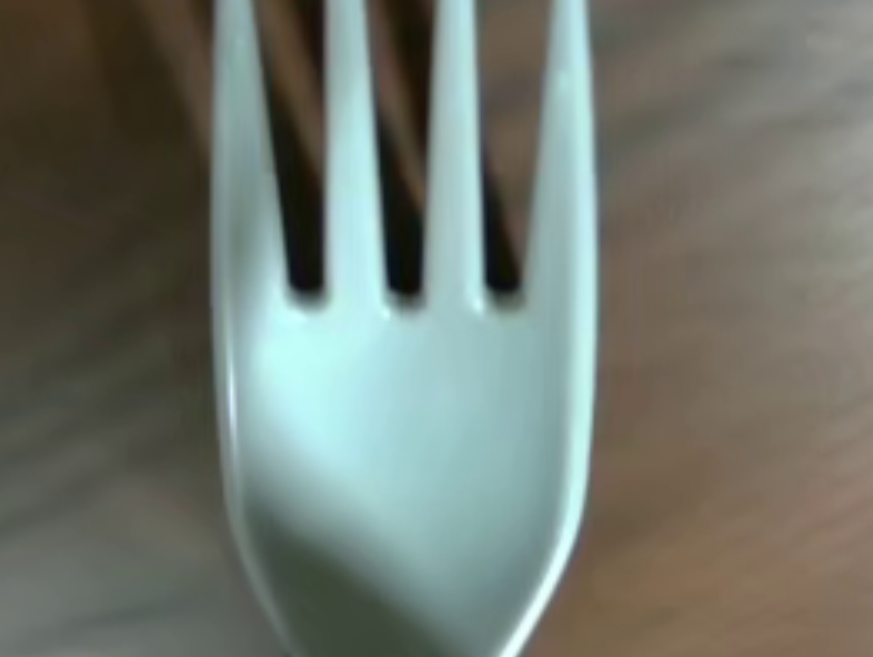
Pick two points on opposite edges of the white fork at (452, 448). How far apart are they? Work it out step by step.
Real size: about 2.6 cm
Endpoints: (221, 448), (588, 448)
Apparent size = 588 - 221 = 367 px
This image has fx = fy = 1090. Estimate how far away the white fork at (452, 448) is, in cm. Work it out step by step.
Depth = focal length * real size / apparent size = 1090 * 2.6 / 367 = 7.7 cm
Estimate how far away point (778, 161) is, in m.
0.069
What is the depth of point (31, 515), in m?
0.084
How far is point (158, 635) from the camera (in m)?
0.091
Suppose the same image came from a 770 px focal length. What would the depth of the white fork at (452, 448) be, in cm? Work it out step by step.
Depth = focal length * real size / apparent size = 770 * 2.6 / 367 = 5.5 cm
